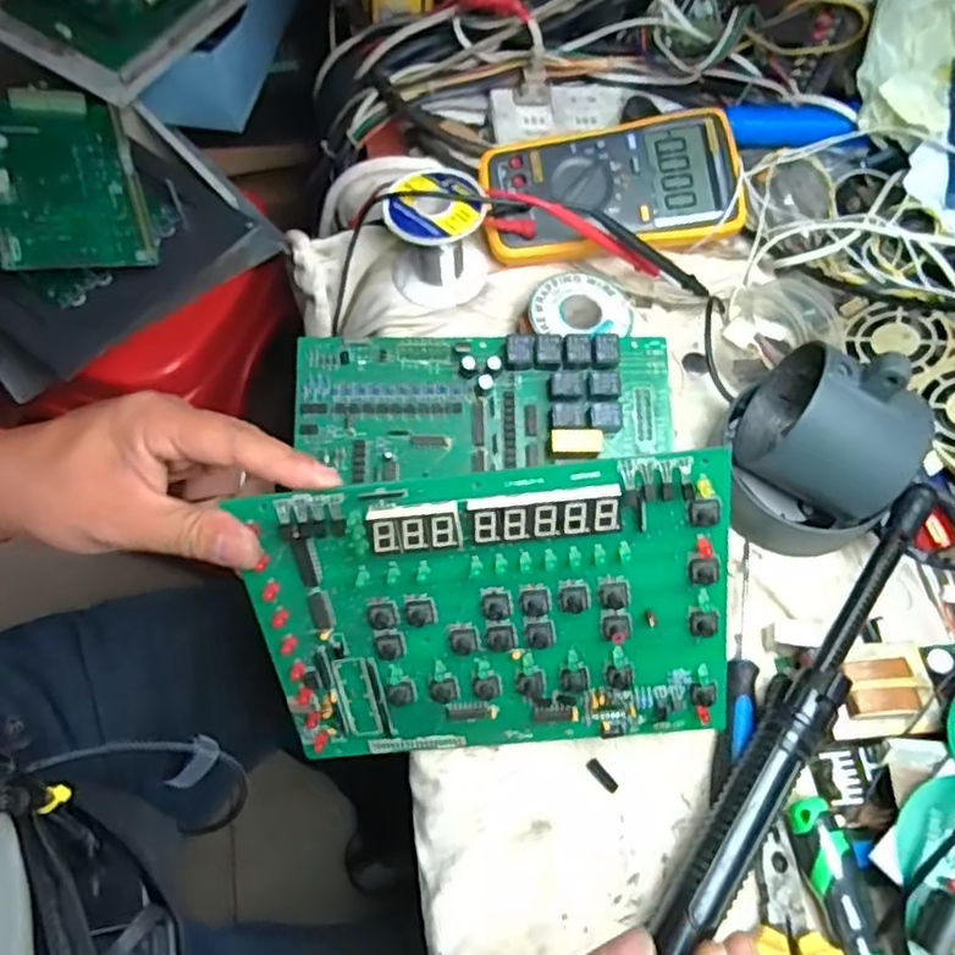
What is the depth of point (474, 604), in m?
0.35
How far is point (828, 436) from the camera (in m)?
0.38
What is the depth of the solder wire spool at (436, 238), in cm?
49.8
